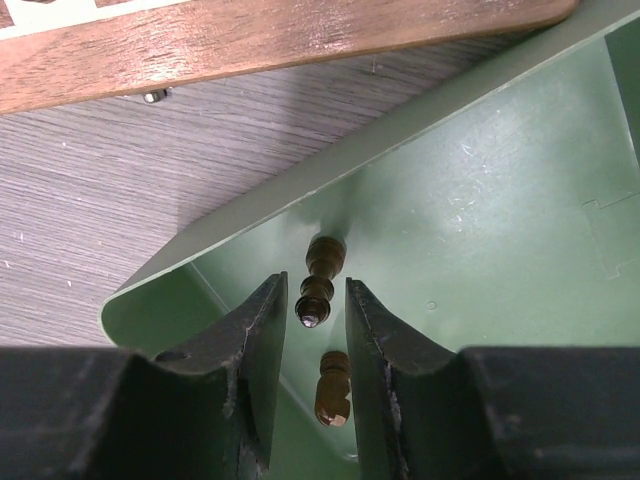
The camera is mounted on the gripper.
Question: distance camera the spot at pixel (490, 330)
In cm, please.
Answer: about 18.9 centimeters

Question: I'd like the distance from the camera to the board at (251, 40). In cm, please.
Answer: about 12.3 centimeters

Question: Which of the spot at pixel (457, 187) and the spot at pixel (32, 187) is at the greater distance from the camera?
Answer: the spot at pixel (32, 187)

Question: Of the spot at pixel (451, 158) and the spot at pixel (181, 268), is the latter farther from the camera? Answer yes or no.
Answer: yes

Question: What's the distance from my viewpoint to the green tray at (501, 230)? In cm, please.
Answer: about 16.6 centimeters

Question: Depth estimate for the spot at pixel (23, 128), please. In cm, please.
Answer: about 17.2 centimeters

Question: What is the distance between the camera and the spot at pixel (548, 204)? In cm, please.
Answer: about 15.9 centimeters

